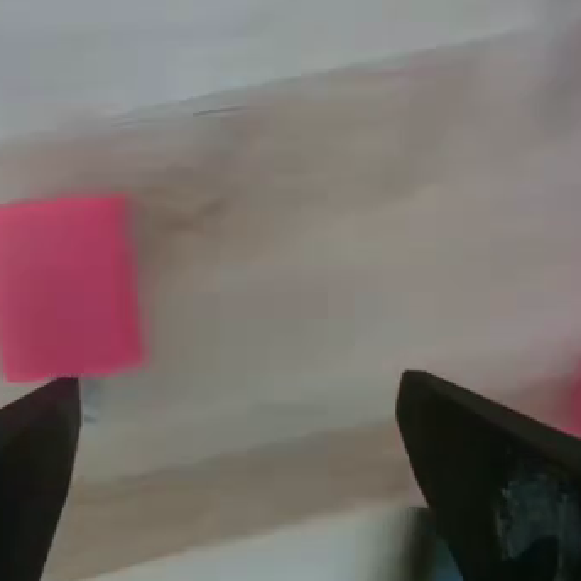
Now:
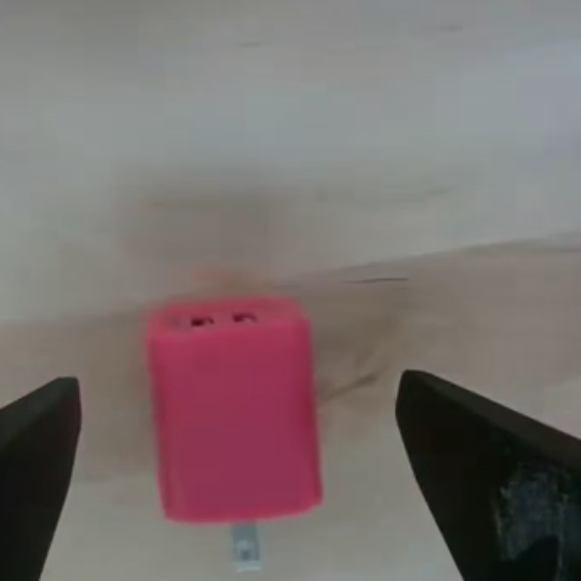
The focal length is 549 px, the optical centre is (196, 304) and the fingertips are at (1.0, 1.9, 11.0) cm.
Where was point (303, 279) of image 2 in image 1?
[142, 113]
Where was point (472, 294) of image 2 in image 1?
[302, 121]
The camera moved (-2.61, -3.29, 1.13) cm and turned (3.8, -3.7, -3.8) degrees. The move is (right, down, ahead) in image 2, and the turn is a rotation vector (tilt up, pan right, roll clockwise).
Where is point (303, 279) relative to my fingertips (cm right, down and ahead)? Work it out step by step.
Match in image 1: (142, 113)
Lens distortion: small
Corrected for the turn = (142, 113) rotated by (-3.8, 3.7, 3.8) degrees = (190, 152)
Disparity in y = 152 - 279 = -127 px
Pixels from centre = 152 - 304 = -152 px
Depth = (focal length × move down - pixels from centre × move ahead) / disparity = (549 × (-3.29) - (-152) × 1.13) / (-127) = (-1806.21 - (-171.76)) / (-127) = -1634.45 / (-127) = 12.9 cm
Right of the camera = (x - centre x) × depth / focal length = (303 - 196) × 12.9 / 549 = 2.5 cm
Down from the camera = (y - centre y) × depth / focal length = (279 - 304) × 12.9 / 549 = -0.6 cm
From the fingertips = (right, down, depth) - fingertips = (2.5, -0.6, 12.9) - (1.0, 1.9, 11.0) = (1.5, -2.5, 1.9) cm
Between the fingers? no
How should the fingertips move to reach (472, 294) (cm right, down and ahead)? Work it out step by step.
Match in image 1: (302, 121)
Lens distortion: small
Corrected for the turn = (302, 121) rotated by (-3.8, 3.7, 3.8) degrees = (348, 167)
Disparity in y = 167 - 294 = -127 px
Pixels from centre = 167 - 304 = -137 px
Depth = (focal length × move down - pixels from centre × move ahead) / disparity = (549 × (-3.29) - (-137) × 1.13) / (-127) = (-1806.21 - (-154.81)) / (-127) = -1651.4 / (-127) = 13.0 cm
Right of the camera = (x - centre x) × depth / focal length = (472 - 196) × 13.0 / 549 = 6.5 cm
Down from the camera = (y - centre y) × depth / focal length = (294 - 304) × 13.0 / 549 = -0.2 cm
From the fingertips = (right, down, depth) - fingertips = (6.5, -0.2, 13.0) - (1.0, 1.9, 11.0) = (5.5, -2.1, 2.0) cm
Between the fingers? no
